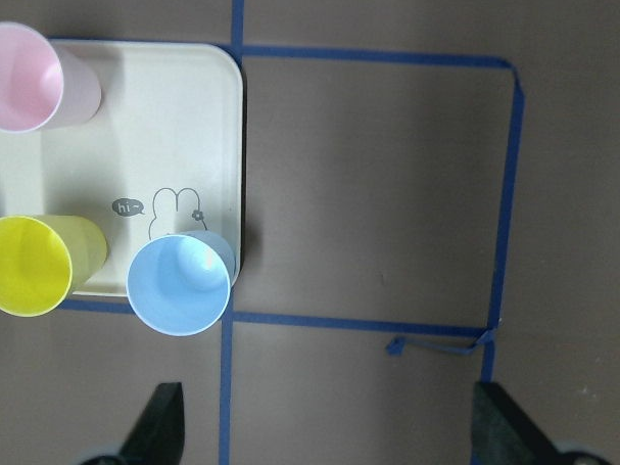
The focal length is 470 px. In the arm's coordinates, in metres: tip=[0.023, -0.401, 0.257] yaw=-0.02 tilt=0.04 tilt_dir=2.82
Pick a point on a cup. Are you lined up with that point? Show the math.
Cup: at (31, 260)
Going straight down, the gripper lands at: (322, 255)
Offset right in the image ≈ -0.246 m
Offset up in the image ≈ 0.006 m
Image right, in the arm's axes = (cos(yaw), sin(yaw)) = (cos(-0.02), sin(-0.02)) = (1.000, -0.020)
Image up, in the arm's axes = (-sin(yaw), cos(yaw)) = (0.020, 1.000)
Move = offset right * image right + offset up * image up = -0.246 * (1.000, -0.020) + 0.006 * (0.020, 1.000) = (-0.246, 0.011) m
Target = tip + move = (0.023, -0.401) + (-0.246, 0.011) = (-0.223, -0.390) m
Distance to move = sqrt((-0.246)^2 + 0.011^2) = 0.246 m
Lined up (within 0.02 m)? 0.246 >= 0.02, so no
